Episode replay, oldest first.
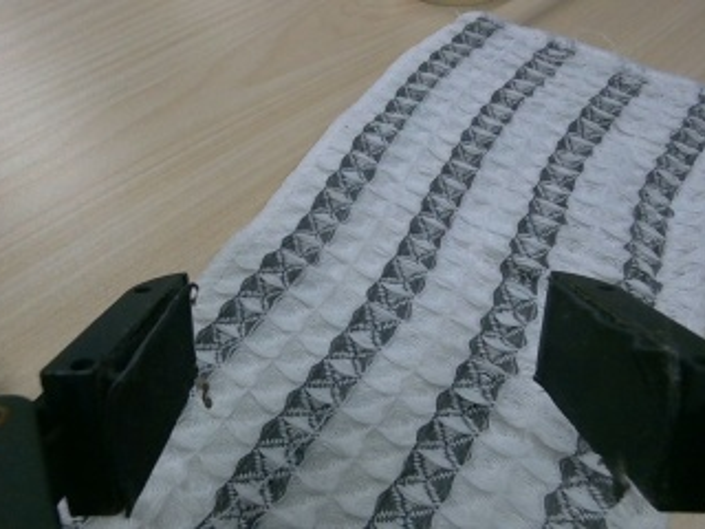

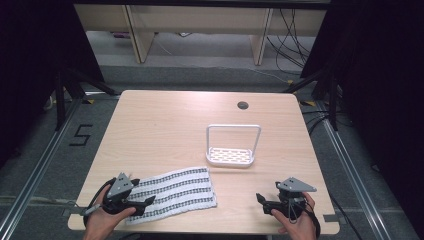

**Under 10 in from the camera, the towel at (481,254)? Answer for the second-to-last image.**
yes

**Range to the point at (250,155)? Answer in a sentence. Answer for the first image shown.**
It's about 7.5 in away.

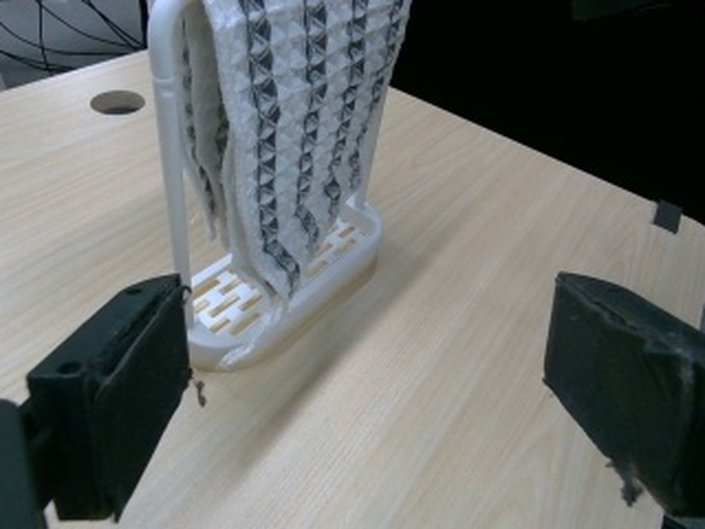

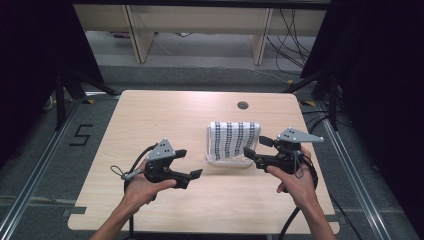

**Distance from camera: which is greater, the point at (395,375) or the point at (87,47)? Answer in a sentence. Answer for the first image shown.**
I think the point at (87,47).

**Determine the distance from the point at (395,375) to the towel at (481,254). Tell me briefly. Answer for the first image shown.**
Around 2.1 in, point to point.

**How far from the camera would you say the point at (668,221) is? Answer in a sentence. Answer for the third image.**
It's 17.3 in away.

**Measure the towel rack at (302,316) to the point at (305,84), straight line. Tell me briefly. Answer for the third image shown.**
~5.6 in

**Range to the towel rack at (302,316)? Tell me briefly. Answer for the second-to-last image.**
Around 11.4 in.

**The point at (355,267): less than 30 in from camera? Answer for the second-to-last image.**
yes

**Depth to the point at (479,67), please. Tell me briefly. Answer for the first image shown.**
Depth: 8.7 in.

